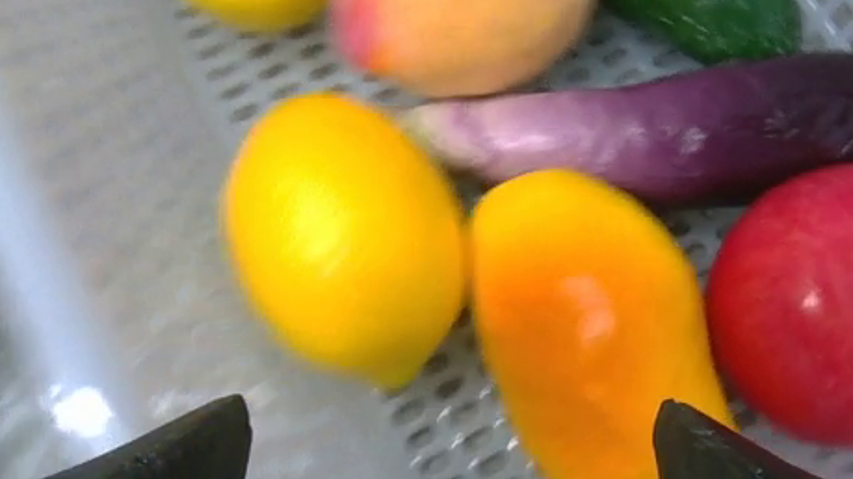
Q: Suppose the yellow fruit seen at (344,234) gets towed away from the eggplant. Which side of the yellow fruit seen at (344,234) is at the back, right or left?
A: Right
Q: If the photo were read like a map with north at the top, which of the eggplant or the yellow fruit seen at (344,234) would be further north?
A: The eggplant
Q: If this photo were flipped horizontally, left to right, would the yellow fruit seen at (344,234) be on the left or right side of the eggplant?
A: Right
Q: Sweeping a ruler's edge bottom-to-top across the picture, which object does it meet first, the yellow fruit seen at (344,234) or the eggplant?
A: The yellow fruit
